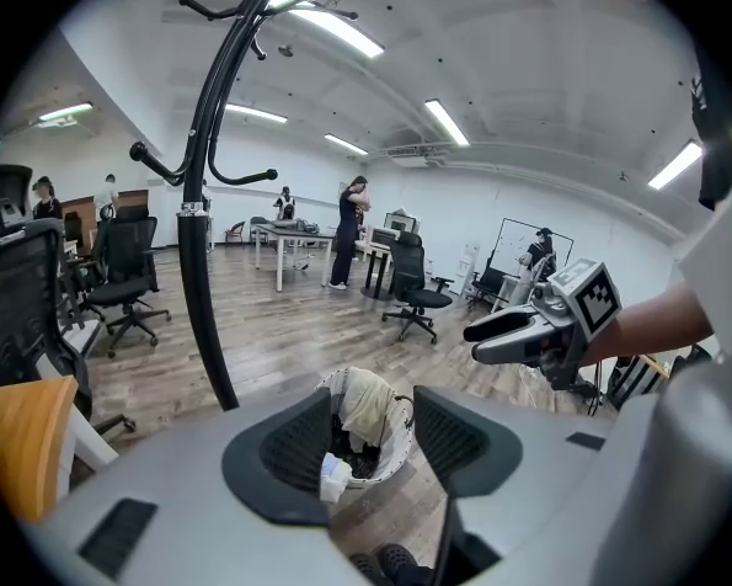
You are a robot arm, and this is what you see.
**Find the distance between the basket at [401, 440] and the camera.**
0.53 metres

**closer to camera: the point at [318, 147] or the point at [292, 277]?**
The point at [292, 277]

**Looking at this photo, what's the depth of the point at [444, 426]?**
0.07 metres

